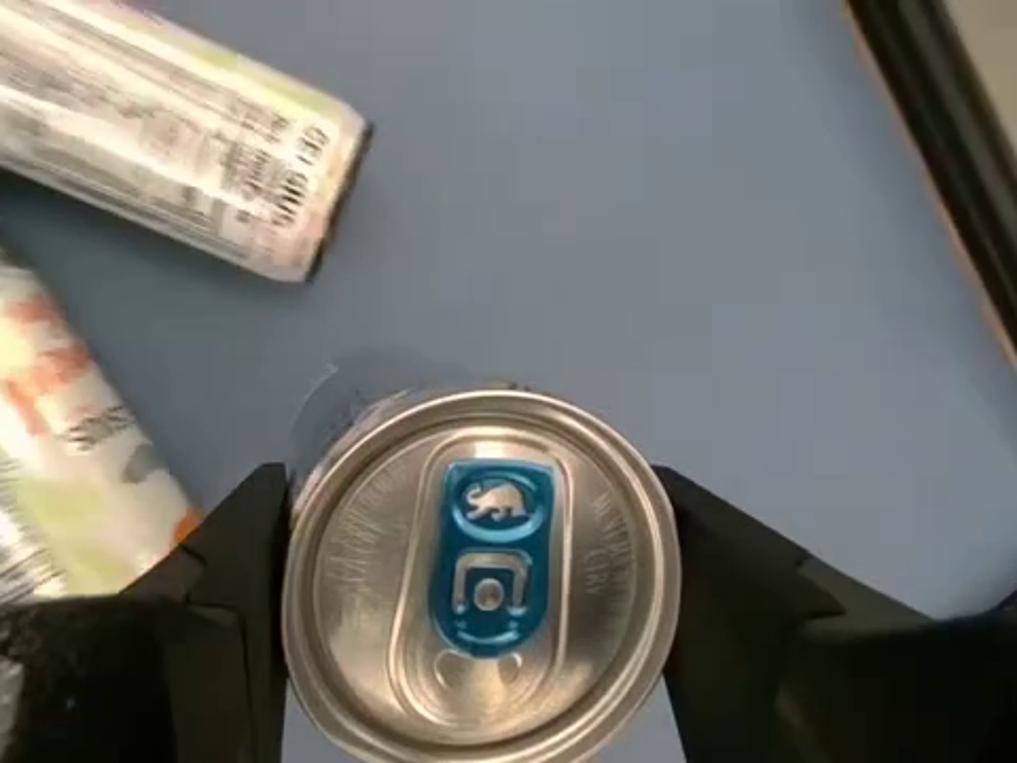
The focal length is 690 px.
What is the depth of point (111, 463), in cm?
18.4
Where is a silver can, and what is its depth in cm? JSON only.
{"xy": [484, 571], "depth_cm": 7.9}
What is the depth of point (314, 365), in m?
0.232
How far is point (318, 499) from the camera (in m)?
0.079
